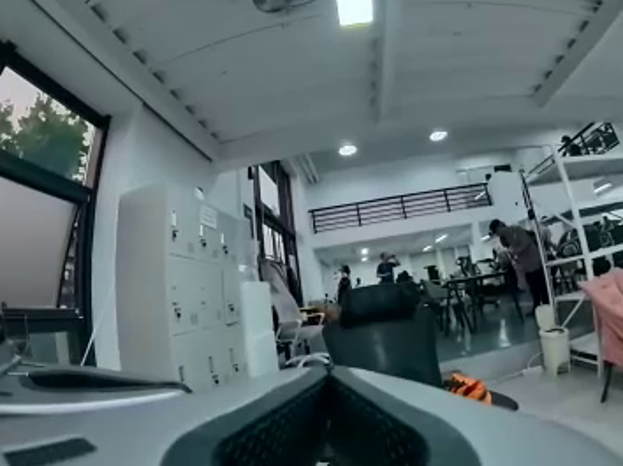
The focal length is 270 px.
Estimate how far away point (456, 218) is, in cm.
486.2
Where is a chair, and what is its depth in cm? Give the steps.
Position in the image: (382, 331)
Edge pixels: (324, 336), (435, 336)
Span in the image = 435 - 324 = 111 px
Real span ≈ 51.2 cm
Distance = focal length × real span / span in the image = 270 × 51.2 / 111 = 124.5 cm
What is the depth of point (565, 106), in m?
2.42
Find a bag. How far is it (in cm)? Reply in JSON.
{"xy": [474, 391], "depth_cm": 69.1}
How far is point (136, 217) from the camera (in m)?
1.40
